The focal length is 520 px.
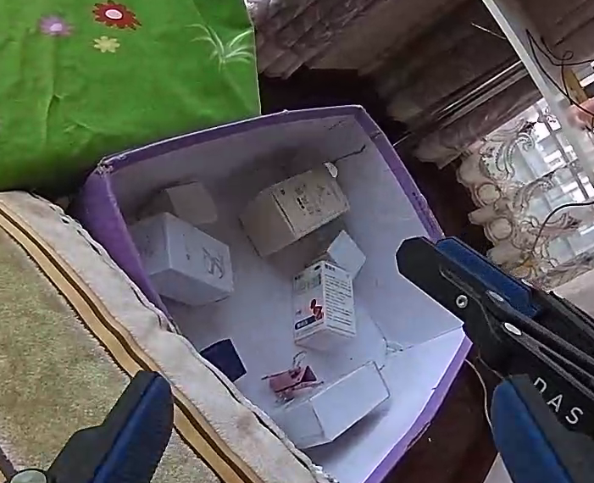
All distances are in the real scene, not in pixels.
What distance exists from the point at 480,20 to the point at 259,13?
77.8 cm

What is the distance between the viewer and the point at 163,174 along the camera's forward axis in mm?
336

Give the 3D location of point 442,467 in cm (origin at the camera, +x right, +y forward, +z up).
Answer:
(38.2, 126.4, -60.5)

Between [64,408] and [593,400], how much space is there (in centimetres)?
15.5

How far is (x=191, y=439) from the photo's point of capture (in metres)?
0.146

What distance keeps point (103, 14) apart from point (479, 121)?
5.111 ft

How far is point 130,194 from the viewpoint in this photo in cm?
32.8

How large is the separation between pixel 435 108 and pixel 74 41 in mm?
1565

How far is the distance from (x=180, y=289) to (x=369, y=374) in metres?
0.165

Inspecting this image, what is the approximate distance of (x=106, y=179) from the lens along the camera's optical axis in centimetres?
25.3

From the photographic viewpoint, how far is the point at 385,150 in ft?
1.611

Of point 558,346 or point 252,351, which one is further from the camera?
point 252,351

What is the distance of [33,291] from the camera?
155mm

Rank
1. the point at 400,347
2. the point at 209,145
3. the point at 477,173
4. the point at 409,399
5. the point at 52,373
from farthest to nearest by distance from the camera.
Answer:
the point at 477,173, the point at 400,347, the point at 409,399, the point at 209,145, the point at 52,373

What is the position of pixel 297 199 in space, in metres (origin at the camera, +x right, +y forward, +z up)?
(0.000, 0.461, 0.037)

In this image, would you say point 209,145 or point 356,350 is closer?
point 209,145

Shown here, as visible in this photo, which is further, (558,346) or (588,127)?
(588,127)

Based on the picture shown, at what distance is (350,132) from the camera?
19.57 inches

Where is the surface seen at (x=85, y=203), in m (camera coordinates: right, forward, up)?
(-0.113, 0.262, 0.020)

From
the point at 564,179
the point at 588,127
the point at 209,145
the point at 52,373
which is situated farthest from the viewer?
the point at 564,179

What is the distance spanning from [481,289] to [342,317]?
264 mm

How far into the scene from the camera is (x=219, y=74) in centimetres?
36.2

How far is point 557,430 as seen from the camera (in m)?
0.084
